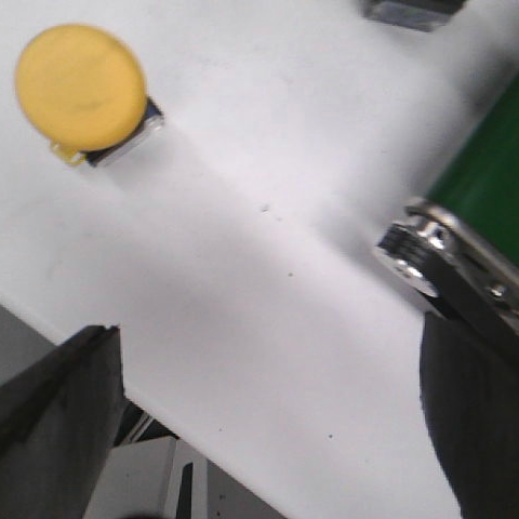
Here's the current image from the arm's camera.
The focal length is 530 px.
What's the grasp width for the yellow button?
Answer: 1.4 inches
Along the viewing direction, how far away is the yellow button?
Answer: 6.3 inches
